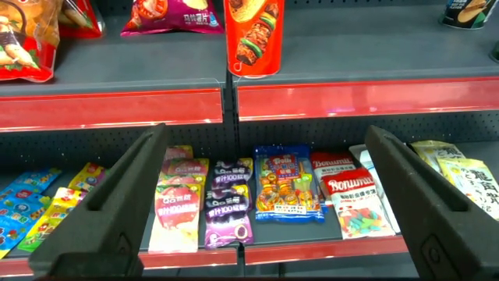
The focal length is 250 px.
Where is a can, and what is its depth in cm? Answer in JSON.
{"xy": [253, 16], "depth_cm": 25.4}
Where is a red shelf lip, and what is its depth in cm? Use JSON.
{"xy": [451, 94], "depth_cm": 29.8}
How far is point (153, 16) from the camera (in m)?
0.404
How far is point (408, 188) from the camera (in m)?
0.091
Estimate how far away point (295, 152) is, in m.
0.735
